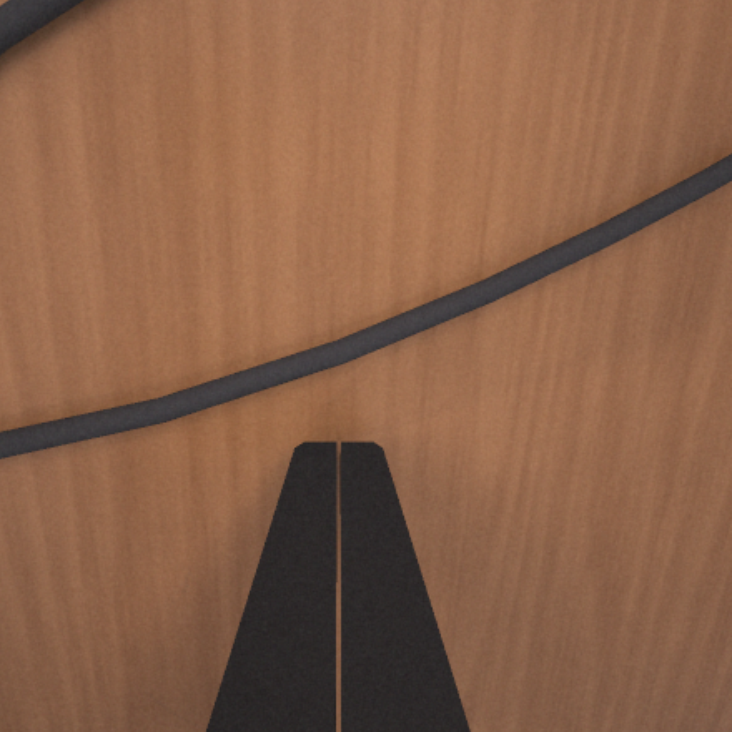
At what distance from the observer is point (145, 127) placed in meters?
0.07

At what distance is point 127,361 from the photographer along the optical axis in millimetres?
87

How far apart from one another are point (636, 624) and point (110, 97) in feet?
0.49

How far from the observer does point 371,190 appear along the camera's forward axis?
0.280 ft

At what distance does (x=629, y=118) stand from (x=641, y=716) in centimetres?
14.1

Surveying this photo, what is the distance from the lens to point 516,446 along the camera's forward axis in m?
0.11

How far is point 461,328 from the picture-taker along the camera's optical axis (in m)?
0.10

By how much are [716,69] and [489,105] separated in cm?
3.9

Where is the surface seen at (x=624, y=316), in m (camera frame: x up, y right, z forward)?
(0.009, 0.046, 0.104)

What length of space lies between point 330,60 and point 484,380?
0.06 metres

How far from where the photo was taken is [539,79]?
3.34 inches

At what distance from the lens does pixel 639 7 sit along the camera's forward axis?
8.4cm

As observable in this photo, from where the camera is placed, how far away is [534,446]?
11.1cm

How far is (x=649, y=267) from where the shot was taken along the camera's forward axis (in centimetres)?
10.2

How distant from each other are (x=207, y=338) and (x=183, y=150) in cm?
2.8

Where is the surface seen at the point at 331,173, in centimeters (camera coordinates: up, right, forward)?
(2.8, -0.5, 8.3)

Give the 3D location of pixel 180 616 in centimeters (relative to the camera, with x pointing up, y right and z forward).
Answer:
(-4.5, -3.4, 10.7)

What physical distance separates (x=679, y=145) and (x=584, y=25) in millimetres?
26
